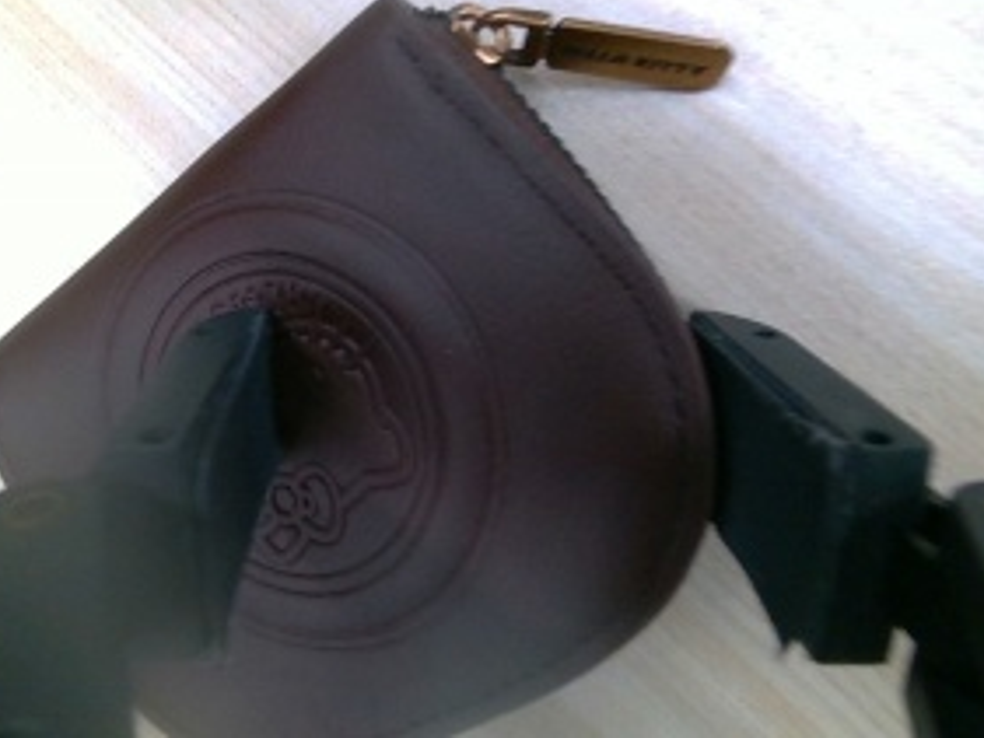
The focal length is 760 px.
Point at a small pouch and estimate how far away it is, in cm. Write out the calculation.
Location: (484, 519)
Edge pixels: (159, 199), (566, 680)
Apparent span = √((566 − 159)² + (680 − 199)²) = 630 px
Actual span ≈ 8.6 cm
Distance = focal length × actual span / apparent span = 760 × 8.6 / 630 = 10.4 cm
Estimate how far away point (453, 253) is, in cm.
9.4
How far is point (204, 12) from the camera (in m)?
0.13
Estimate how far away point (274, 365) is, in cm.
10.3
